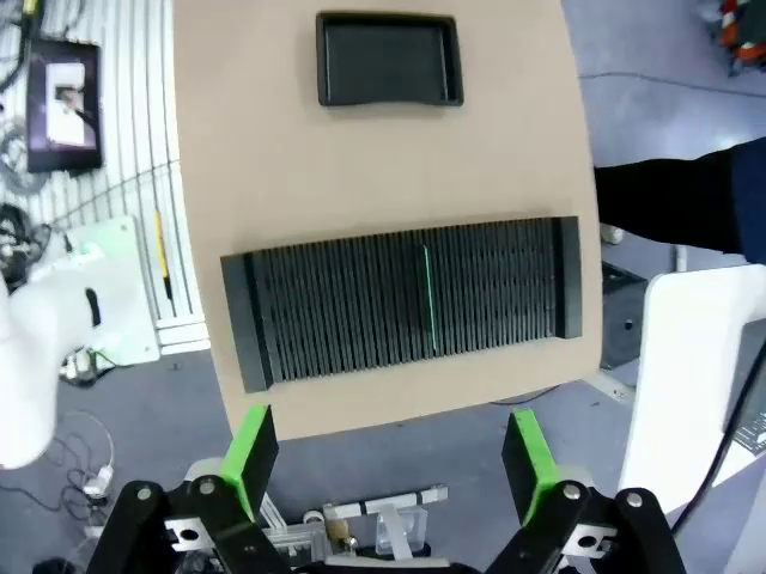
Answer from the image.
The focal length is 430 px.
- For a 20 in opening, is the rack at (401, 304) narrow enough?
(a) No
(b) Yes
- b
- For this image, determine the depth of the rack at (401, 304).
(a) 33.5 in
(b) 22.1 in
- b
